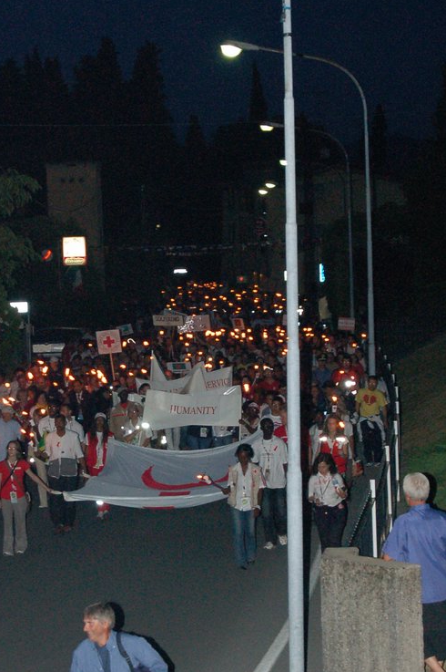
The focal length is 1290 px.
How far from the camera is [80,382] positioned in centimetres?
2592

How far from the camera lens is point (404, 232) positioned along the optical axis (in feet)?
202

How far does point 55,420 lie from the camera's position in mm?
18519

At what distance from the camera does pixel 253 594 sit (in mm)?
14672

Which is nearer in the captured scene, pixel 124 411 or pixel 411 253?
pixel 124 411

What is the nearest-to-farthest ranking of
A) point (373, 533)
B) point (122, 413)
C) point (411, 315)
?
point (373, 533) < point (122, 413) < point (411, 315)

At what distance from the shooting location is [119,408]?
22.2 meters

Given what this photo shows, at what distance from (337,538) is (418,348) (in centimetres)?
3200

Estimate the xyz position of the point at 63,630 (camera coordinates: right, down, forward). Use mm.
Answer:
(-1627, 2997, 12991)

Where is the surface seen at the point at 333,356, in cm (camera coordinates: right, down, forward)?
(259, 49, 3038)

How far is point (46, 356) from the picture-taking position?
138ft

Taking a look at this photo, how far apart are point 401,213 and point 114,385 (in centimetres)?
3855

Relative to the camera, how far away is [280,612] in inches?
546

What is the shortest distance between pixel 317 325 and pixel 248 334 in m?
3.83

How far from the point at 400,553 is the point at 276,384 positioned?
1508 centimetres

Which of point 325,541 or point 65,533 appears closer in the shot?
point 325,541

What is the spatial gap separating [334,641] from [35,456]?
11.0 metres

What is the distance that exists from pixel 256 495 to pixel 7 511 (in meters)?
3.54

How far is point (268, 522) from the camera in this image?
17.5m

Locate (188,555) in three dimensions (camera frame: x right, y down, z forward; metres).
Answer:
(-0.45, 2.90, 16.97)

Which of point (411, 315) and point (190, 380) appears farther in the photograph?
point (411, 315)

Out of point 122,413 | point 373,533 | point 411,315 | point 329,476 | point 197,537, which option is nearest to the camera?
point 373,533

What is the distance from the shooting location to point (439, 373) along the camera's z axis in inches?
1335
